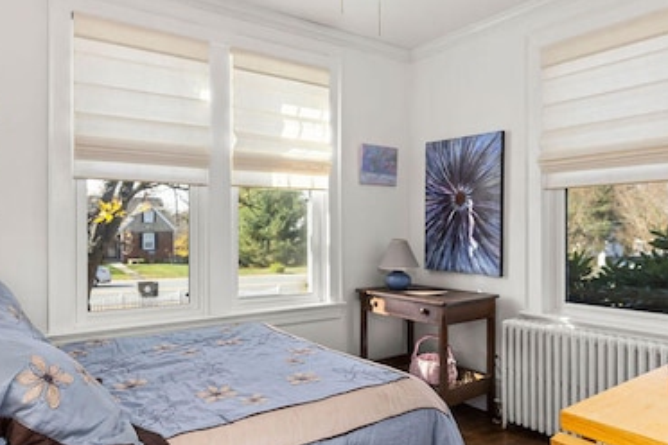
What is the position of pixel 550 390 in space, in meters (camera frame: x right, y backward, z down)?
(1.25, -2.96, 0.99)

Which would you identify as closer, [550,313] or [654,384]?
[654,384]

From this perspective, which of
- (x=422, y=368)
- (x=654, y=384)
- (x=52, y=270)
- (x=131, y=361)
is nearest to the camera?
(x=654, y=384)

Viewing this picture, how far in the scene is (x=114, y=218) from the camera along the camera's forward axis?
2852 mm

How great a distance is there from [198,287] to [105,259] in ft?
1.90

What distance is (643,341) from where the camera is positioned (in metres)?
2.64

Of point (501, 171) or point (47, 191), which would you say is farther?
point (501, 171)

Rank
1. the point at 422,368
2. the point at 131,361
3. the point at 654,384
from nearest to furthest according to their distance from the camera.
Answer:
the point at 654,384, the point at 131,361, the point at 422,368

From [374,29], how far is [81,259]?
2.50 meters

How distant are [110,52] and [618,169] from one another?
2.93m

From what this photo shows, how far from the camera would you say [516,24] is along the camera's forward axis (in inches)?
134

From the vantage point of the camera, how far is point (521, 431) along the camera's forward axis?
10.2 feet

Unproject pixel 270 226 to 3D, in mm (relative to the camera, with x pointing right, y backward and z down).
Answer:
(-455, -3485, 38)

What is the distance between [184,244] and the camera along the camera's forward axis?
10.1 ft

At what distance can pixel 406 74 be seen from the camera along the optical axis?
410 cm

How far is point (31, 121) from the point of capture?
2.53m

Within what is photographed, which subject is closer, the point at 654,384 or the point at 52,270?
the point at 654,384

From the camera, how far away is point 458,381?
333 centimetres

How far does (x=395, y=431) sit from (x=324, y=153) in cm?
228

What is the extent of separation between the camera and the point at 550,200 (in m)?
3.28

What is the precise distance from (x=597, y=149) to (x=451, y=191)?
1.01 metres

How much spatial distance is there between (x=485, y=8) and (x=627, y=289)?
1.93m

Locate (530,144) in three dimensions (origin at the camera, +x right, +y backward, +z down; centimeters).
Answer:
(123, -329, -49)
